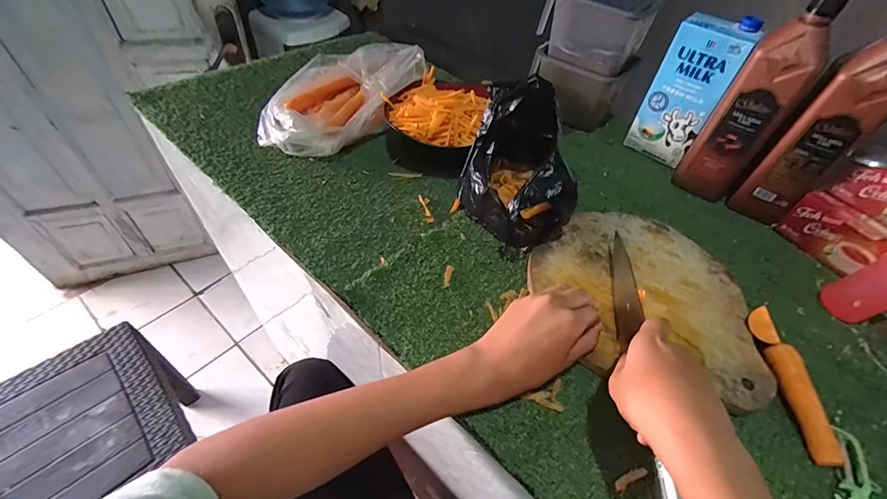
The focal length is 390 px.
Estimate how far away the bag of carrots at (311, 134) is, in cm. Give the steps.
Edges: (256, 139), (425, 58)
True size ≈ 29.4 cm
Size in pixels = √((425 - 256)² + (139 - 58)²) = 187 px
Depth = focal length · true size / size in pixels = 390 · 29.4 / 187 = 61.3 cm
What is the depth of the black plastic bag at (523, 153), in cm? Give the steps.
Edges: (519, 81), (519, 252)
True size ≈ 20.7 cm
Size in pixels = 252 - 81 = 171 px
Depth = focal length · true size / size in pixels = 390 · 20.7 / 171 = 47.2 cm
